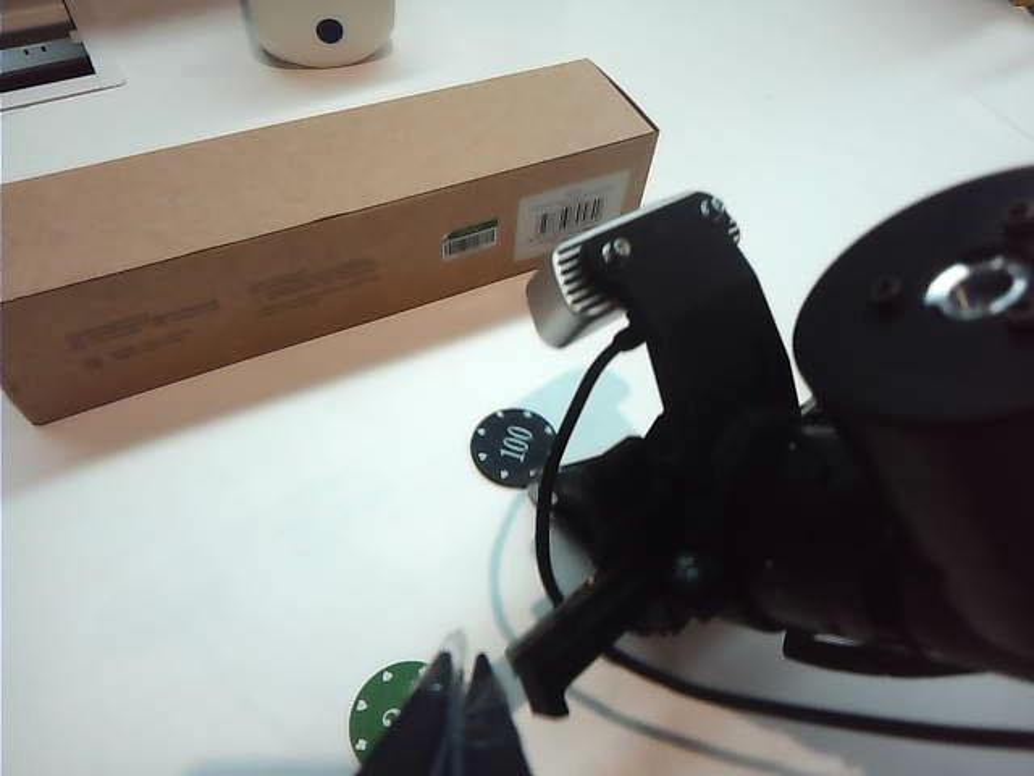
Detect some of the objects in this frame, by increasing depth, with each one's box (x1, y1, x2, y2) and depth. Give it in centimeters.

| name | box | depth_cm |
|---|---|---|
| green poker chip | [349, 661, 427, 763] | 25.3 |
| long brown cardboard box | [0, 60, 658, 424] | 27.0 |

